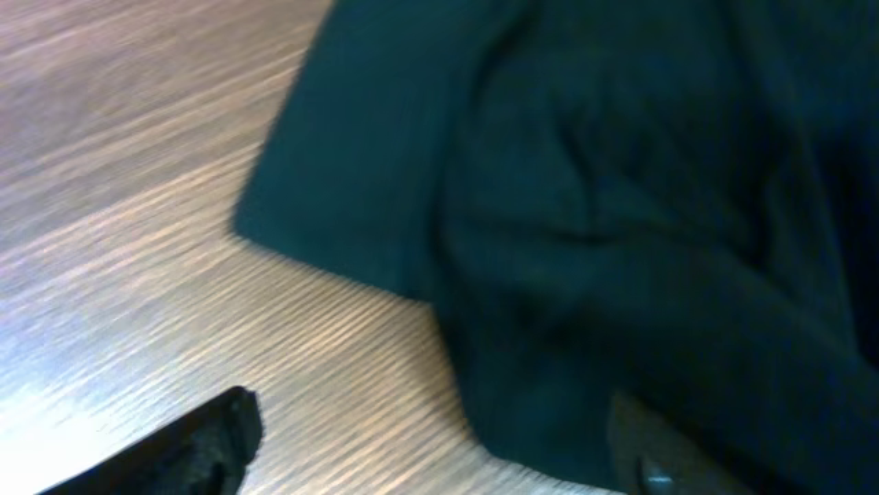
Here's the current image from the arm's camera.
Is the dark cloth near (x=574, y=167) to the gripper's left or to its right? Tell me briefly.
Answer:
The dark cloth near (x=574, y=167)? right.
Along the gripper's axis, how far is the dark cloth near (x=574, y=167) ahead of the jaws, in m? Tell me briefly.
Answer:
About 0.108 meters along the axis.
Based on the hand-eye camera, up or down to aim at the dark cloth near (x=574, y=167)? Tell me briefly.
Answer:
In the picture, up.
